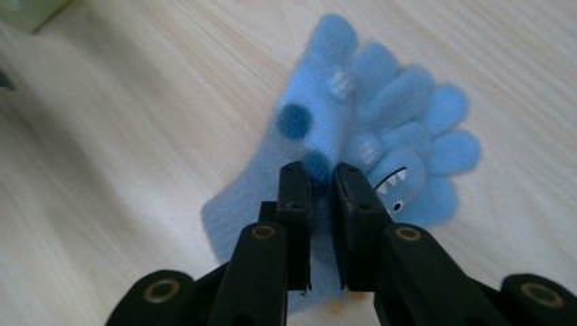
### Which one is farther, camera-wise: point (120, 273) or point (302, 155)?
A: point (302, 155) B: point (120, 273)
B

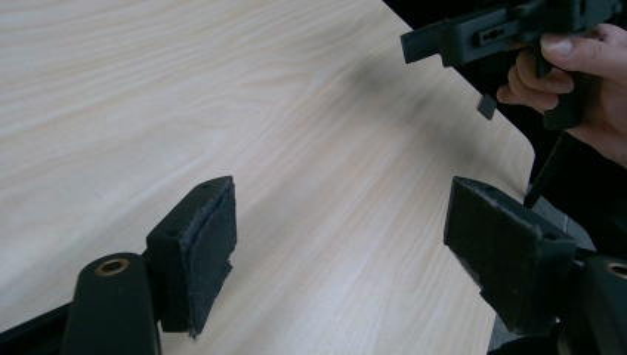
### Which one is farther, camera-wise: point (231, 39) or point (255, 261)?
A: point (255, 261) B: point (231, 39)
B

